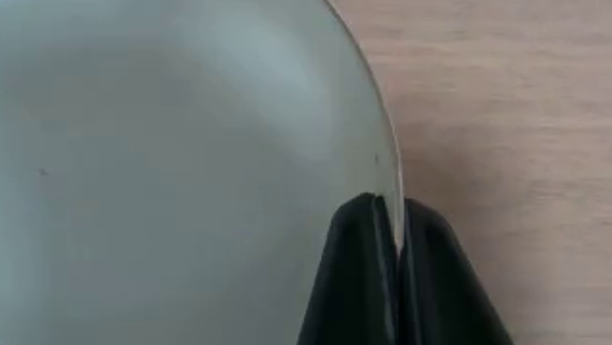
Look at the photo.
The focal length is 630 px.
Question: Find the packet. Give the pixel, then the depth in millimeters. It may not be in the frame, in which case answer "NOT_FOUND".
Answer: NOT_FOUND

Question: Say how far the small shallow cream dish at <56, 216> is from pixel <178, 83>. Answer in millimeters. Digits only. It may not be in the frame, in which case answer "NOT_FOUND".
Answer: 48

